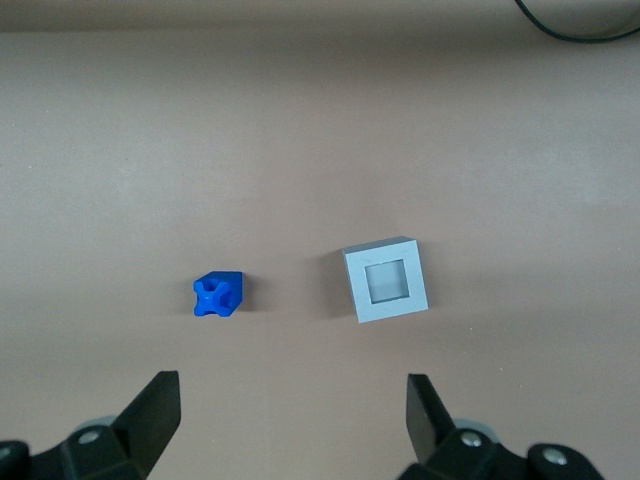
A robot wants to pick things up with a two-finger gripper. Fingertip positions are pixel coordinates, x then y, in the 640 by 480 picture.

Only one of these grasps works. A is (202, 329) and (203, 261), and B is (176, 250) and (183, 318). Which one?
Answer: A

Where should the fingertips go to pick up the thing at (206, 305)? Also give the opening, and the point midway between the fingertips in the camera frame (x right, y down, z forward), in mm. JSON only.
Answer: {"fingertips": [[193, 275], [237, 316]], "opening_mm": 76, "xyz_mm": [-140, 72, 495]}

